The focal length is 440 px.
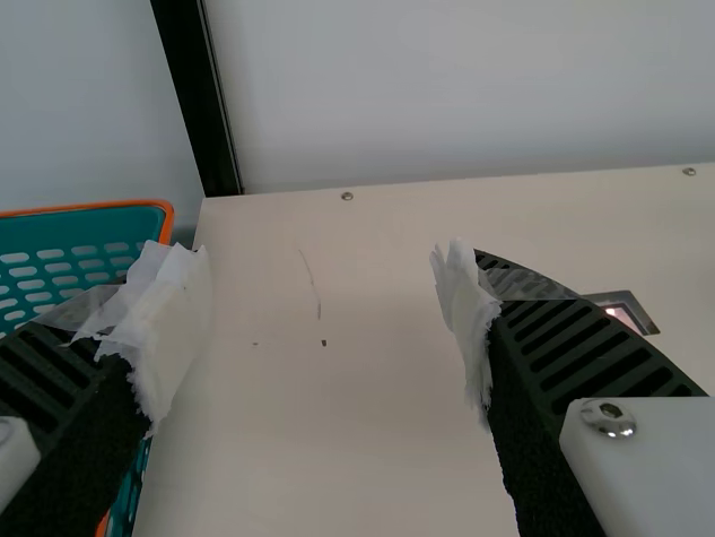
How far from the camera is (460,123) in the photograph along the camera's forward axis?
54.3 centimetres

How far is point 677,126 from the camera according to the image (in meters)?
0.572

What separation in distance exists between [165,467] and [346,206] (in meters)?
0.316

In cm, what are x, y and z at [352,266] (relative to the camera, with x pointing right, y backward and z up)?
(-0.5, -44.4, 0.2)

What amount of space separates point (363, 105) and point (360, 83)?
0.087 ft

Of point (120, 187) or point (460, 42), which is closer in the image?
point (460, 42)

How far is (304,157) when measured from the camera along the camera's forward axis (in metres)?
0.554

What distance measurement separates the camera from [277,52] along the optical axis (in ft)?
1.530

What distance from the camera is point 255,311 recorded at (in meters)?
0.405

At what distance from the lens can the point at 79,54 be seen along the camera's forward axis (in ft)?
1.470

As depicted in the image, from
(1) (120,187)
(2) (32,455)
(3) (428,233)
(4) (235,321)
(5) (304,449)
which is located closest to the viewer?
(2) (32,455)

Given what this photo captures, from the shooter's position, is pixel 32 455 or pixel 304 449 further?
pixel 304 449

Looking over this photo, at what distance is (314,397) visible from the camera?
0.348 m

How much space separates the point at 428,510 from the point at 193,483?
16.1cm

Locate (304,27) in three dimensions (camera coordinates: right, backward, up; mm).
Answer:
(-55, -453, 251)

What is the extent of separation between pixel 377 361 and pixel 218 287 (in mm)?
171

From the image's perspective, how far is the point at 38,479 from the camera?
69 mm

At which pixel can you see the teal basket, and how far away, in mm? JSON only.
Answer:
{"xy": [102, 234], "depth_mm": 454}
